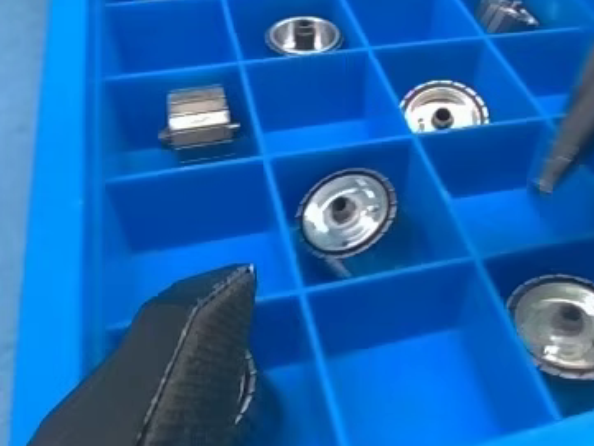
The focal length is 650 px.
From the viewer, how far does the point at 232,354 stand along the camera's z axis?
3.70 inches

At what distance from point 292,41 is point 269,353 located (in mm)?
156

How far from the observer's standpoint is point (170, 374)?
0.072 meters

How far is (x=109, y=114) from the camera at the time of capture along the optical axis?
0.246 m

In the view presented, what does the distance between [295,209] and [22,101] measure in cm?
15.5

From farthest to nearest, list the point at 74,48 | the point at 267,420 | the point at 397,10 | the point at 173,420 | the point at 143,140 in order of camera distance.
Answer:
the point at 397,10 → the point at 143,140 → the point at 74,48 → the point at 267,420 → the point at 173,420

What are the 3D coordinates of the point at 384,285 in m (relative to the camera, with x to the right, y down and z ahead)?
(0.026, 0.018, 0.186)

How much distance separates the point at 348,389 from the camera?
0.193 m

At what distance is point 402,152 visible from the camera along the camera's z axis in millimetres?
225

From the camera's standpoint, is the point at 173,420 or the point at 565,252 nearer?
the point at 173,420

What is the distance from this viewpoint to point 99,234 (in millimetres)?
187

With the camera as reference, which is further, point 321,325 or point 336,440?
point 321,325

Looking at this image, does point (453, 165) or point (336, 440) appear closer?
point (336, 440)

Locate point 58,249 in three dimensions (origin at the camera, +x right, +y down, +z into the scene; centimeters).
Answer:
(-5.9, 0.7, 16.8)

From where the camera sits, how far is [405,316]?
0.198m

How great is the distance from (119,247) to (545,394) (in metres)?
0.136

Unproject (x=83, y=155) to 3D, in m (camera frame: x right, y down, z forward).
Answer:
(-0.062, -0.020, 0.194)

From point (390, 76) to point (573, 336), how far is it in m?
0.136

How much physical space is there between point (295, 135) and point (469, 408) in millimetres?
138

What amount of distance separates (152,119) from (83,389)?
0.200 metres

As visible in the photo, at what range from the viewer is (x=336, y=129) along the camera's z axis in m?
0.277

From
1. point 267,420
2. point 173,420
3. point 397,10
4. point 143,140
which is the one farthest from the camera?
point 397,10

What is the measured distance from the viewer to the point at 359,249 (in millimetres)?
207
